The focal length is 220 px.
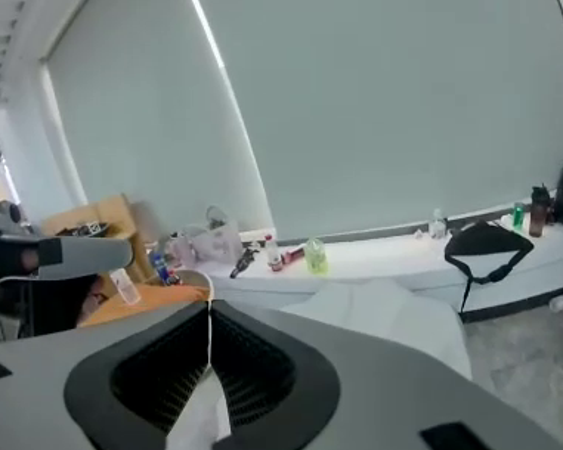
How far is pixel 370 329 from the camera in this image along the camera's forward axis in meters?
0.817

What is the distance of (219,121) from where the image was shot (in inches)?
39.37

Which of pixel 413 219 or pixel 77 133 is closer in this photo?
pixel 413 219

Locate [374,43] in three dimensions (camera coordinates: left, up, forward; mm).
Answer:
(-411, 677, 715)

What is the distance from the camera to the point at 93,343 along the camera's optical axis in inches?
2.20

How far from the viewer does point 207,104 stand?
0.962m

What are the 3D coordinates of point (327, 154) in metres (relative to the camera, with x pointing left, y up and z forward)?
(-0.209, 0.304, 0.972)

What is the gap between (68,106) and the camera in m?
1.074

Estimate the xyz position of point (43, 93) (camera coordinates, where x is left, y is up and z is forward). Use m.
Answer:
(1.921, 1.058, 0.957)

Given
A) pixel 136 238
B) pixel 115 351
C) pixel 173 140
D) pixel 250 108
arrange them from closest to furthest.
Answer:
pixel 115 351 → pixel 250 108 → pixel 173 140 → pixel 136 238

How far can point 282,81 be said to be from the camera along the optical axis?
855 mm

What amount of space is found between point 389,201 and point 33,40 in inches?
104.22

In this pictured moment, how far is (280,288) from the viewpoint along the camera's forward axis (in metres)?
1.153

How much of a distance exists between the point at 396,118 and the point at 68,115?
2.209 meters

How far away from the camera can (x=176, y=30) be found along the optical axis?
776 mm

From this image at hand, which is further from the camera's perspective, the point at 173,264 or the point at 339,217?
the point at 173,264

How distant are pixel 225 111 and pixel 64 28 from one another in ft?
5.127

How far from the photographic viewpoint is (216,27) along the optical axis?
76.0cm

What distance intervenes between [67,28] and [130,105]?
0.994 meters

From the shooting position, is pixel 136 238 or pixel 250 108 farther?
pixel 136 238

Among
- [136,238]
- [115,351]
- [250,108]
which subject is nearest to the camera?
[115,351]

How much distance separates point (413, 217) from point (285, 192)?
0.604 metres

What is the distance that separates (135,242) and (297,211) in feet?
3.402
